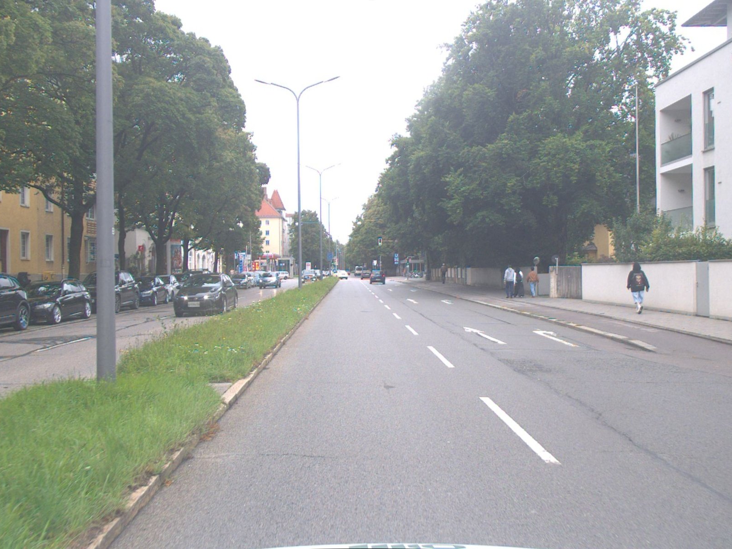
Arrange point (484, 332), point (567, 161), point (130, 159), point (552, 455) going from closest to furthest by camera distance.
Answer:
point (552, 455) < point (484, 332) < point (130, 159) < point (567, 161)

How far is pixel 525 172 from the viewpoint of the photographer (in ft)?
139

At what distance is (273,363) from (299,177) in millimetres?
24533

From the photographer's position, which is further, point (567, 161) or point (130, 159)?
point (567, 161)

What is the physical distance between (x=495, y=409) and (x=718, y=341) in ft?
35.5

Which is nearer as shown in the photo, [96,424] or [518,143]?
[96,424]

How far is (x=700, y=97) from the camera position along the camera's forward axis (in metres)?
29.4

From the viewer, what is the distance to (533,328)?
20626 mm

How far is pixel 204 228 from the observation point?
56.7m

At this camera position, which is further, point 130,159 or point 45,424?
point 130,159

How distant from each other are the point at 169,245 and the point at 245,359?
44217mm

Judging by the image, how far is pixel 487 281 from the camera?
5635 cm

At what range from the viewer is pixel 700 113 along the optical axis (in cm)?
2942

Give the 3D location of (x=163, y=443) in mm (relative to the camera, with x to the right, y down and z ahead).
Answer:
(-1501, 1190, 5488)

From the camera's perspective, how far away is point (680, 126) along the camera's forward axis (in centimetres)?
3321

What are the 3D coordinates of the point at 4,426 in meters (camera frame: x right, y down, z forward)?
(-2.59, 1.04, 5.31)

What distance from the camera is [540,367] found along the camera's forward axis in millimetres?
11857

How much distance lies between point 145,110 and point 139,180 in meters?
7.06

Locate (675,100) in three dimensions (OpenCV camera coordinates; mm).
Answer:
(13304, -7122, 31611)

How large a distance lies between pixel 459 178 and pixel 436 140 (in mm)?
4716

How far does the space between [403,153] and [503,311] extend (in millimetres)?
26730

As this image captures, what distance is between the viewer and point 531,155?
4230 cm

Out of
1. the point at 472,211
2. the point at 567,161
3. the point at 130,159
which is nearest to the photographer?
the point at 130,159
